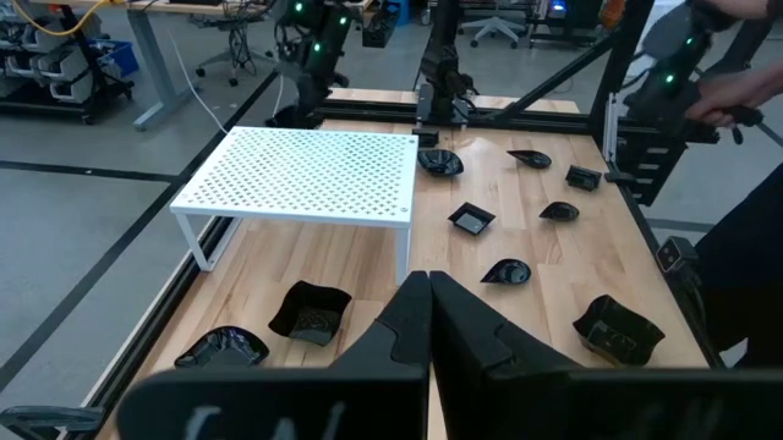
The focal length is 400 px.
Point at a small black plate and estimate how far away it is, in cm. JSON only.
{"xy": [471, 219], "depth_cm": 70.0}
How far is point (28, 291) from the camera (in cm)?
160.4
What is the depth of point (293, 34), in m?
0.682
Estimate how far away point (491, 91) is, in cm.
298.3
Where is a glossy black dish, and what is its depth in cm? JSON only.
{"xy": [509, 273], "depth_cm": 60.3}
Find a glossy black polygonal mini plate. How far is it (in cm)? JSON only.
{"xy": [618, 334], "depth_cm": 50.5}
